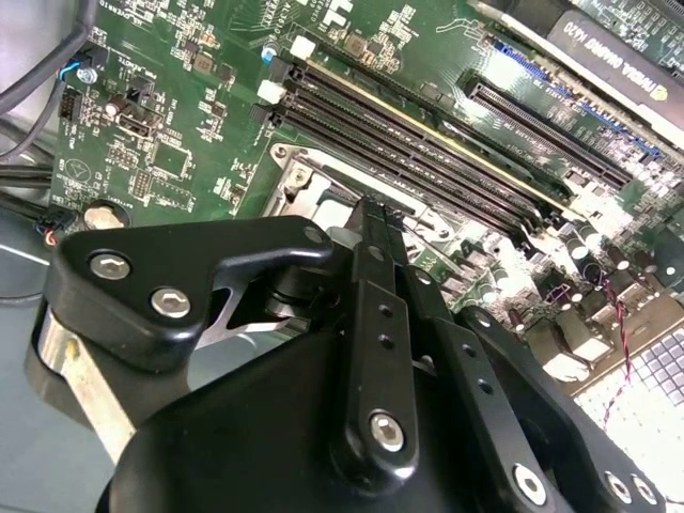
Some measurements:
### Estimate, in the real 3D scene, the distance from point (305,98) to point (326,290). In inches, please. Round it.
4 in

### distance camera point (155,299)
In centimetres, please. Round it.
7 cm

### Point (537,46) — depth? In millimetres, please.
110 mm

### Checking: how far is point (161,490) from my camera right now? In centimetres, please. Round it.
5 cm

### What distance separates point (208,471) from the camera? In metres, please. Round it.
0.05 m

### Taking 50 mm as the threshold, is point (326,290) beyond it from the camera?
yes

